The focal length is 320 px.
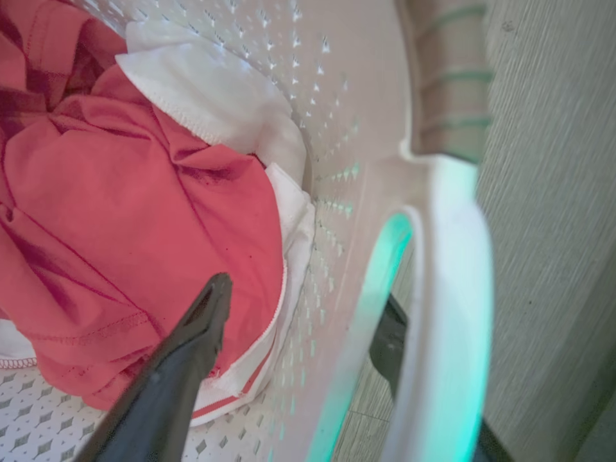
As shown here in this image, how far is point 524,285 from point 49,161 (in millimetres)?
287

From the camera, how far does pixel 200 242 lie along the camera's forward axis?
157 mm

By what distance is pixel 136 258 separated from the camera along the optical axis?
157 mm

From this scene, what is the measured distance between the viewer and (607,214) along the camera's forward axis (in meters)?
0.203

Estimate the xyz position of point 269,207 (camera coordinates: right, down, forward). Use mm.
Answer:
(-19, -11, 154)

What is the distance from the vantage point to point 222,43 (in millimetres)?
142

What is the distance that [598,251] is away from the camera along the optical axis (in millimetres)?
205

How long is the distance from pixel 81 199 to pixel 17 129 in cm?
5.3

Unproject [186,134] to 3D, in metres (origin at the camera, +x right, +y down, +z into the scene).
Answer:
(-0.062, -0.049, 0.158)

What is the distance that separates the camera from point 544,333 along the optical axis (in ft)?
0.703

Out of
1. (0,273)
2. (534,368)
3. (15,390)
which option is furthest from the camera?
(534,368)

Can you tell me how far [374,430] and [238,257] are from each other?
17.7 centimetres

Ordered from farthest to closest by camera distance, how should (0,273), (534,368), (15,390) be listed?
(534,368) → (15,390) → (0,273)

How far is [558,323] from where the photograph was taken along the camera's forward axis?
21.2cm

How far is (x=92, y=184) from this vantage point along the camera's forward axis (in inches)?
5.97

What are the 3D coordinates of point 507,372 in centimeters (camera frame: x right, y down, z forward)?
(13.7, 9.7, 22.2)

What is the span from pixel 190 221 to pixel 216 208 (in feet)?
0.048

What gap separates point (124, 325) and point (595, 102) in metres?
0.300

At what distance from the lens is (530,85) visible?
198 mm

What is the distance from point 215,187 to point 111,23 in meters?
0.096

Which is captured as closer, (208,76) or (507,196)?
(208,76)

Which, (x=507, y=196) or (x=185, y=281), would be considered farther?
(x=507, y=196)

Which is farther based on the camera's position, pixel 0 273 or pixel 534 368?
pixel 534 368
